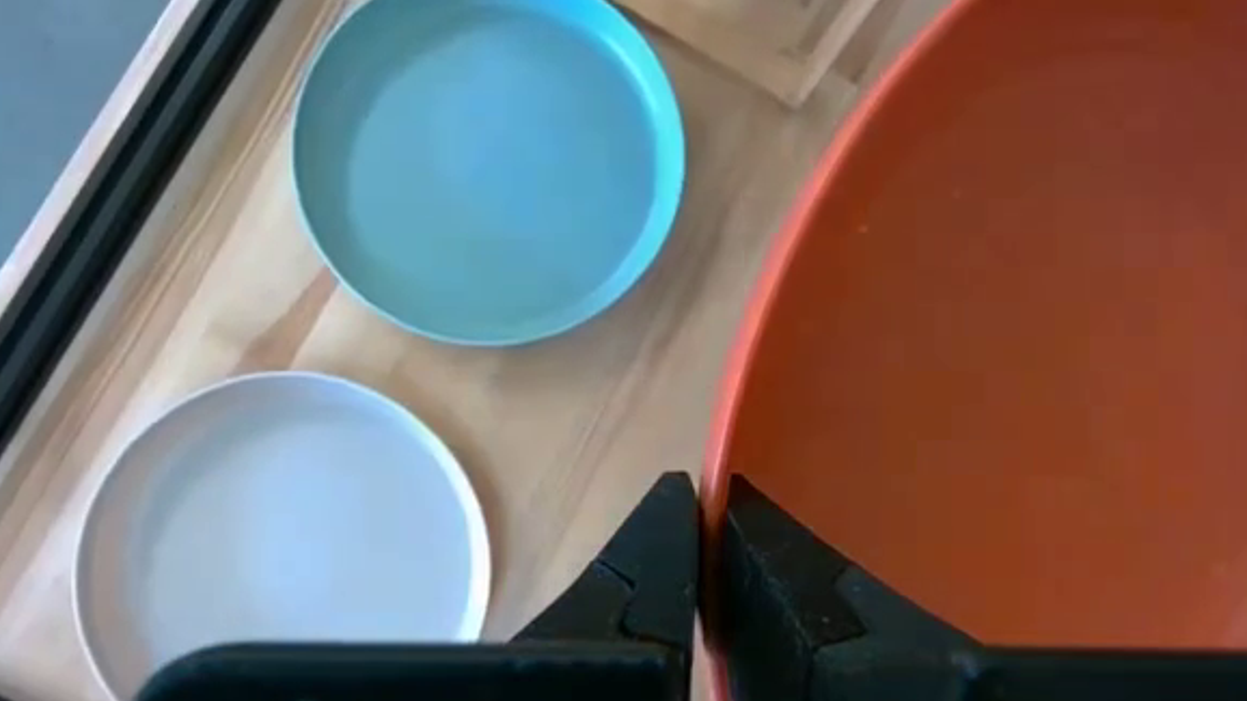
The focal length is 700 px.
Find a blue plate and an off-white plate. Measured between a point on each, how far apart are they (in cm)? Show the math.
Blue plate: pixel (490, 134), depth ~ 35.2 cm
Off-white plate: pixel (283, 523), depth ~ 33.9 cm
Gap across the image ~ 21.7 cm
Depth gap = 35.2 - 33.9 = 1.3 cm
Total distance = sqrt(gap across the image**2 + depth gap**2) = sqrt(21.7**2 + 1.3**2) = 21.7 cm
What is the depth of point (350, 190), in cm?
34.4
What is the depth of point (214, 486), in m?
0.337
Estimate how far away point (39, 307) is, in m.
0.320
